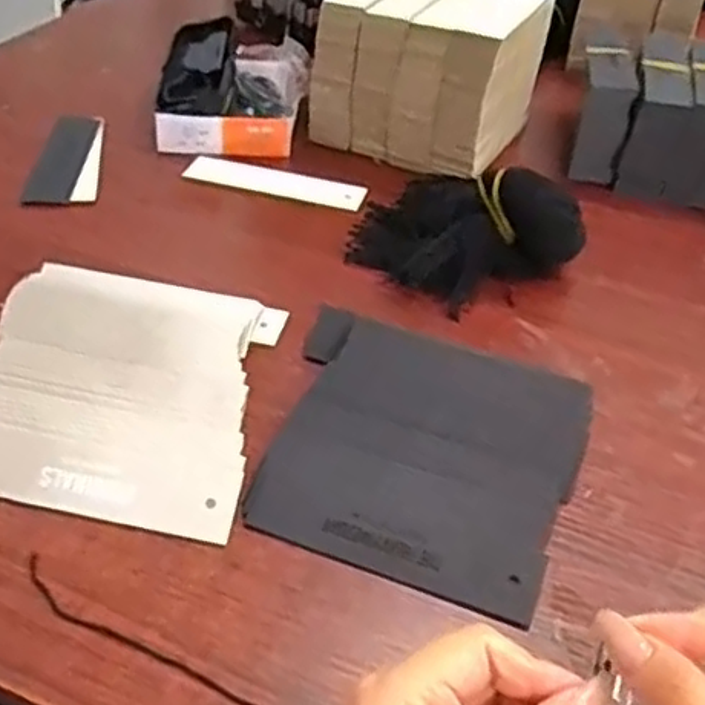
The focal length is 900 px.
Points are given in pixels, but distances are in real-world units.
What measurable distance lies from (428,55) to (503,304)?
200mm

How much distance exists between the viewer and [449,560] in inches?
14.65

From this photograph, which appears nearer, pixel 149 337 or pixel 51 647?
pixel 51 647

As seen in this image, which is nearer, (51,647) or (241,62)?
(51,647)

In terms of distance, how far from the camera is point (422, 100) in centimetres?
63.6

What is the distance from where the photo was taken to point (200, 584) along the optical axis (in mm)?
360

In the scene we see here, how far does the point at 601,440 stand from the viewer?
1.442 ft

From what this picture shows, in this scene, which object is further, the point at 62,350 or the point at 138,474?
the point at 62,350

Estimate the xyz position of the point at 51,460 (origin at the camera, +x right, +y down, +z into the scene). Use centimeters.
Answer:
(-13.3, 4.8, 39.0)

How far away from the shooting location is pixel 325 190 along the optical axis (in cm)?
62.9

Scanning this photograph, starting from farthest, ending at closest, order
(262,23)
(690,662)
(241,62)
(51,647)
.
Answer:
(262,23), (241,62), (51,647), (690,662)

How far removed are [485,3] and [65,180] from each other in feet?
1.047

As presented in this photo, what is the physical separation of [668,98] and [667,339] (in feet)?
0.651

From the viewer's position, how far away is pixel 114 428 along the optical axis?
40.2 centimetres

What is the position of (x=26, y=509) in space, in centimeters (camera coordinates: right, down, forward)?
(-14.2, 6.8, 38.3)

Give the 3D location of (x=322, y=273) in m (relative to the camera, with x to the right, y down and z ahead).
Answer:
(-0.019, -0.048, 0.543)

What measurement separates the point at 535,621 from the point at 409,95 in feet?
1.318

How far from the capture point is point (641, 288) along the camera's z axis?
21.65 inches

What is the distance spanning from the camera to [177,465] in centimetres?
38.9

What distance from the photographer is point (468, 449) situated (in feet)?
1.347

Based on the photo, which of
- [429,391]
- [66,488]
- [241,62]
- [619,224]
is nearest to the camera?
[66,488]

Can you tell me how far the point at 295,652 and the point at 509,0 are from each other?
0.501 m

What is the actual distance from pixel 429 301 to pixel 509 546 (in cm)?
18.6
